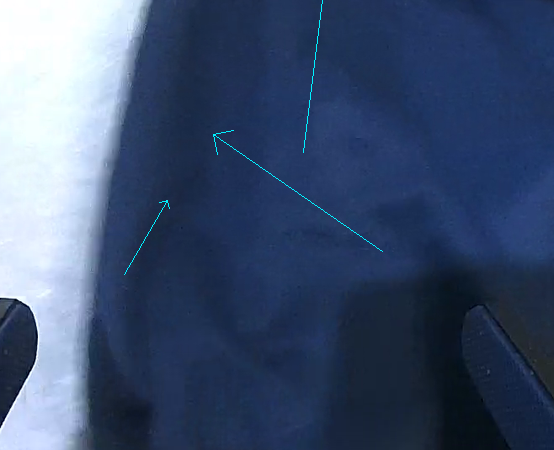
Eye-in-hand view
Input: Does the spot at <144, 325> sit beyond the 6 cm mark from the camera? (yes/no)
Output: Yes
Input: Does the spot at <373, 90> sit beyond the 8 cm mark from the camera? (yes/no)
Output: Yes
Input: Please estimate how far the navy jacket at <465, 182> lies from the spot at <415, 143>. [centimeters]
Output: 2.0
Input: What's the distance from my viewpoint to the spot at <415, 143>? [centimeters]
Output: 15.6
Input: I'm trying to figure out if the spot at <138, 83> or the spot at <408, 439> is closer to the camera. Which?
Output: spot at <408, 439>
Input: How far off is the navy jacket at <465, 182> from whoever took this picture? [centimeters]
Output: 15.4
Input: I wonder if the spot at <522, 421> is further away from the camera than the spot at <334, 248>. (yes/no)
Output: No
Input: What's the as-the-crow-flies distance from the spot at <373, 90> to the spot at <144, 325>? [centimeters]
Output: 10.2
